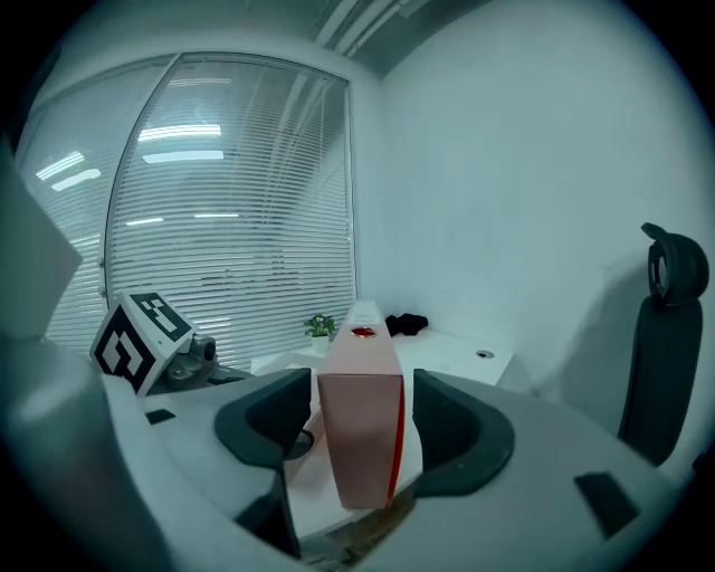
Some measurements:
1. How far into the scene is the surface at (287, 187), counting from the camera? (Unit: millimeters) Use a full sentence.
In this image, the depth of the surface at (287, 187) is roughly 652 mm.
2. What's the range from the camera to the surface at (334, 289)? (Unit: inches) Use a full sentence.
The depth of the surface at (334, 289) is 31.5 in.
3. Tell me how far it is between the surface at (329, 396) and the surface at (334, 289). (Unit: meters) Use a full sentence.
The estimated distance from the surface at (334, 289) to the surface at (329, 396) is 0.729 m.
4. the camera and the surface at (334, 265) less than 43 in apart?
yes
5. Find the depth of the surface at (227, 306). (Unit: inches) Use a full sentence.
The distance between the lens and the surface at (227, 306) is 21.5 in.
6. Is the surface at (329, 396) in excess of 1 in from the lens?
yes
